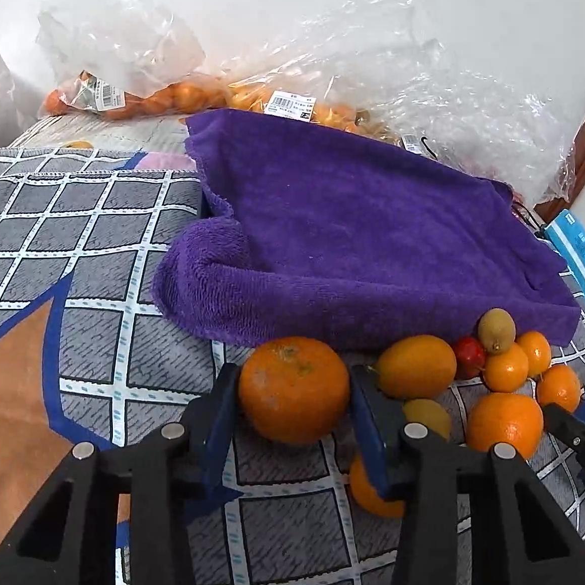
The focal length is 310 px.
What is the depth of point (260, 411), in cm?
9.7
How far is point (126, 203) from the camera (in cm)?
17.3
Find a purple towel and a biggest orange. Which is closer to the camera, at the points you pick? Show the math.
Purple towel: at (341, 239), depth ~ 20.0 cm
Biggest orange: at (294, 381), depth ~ 9.7 cm
Compare the depths: 9.7 < 20.0
Answer: biggest orange
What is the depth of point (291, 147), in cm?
25.2
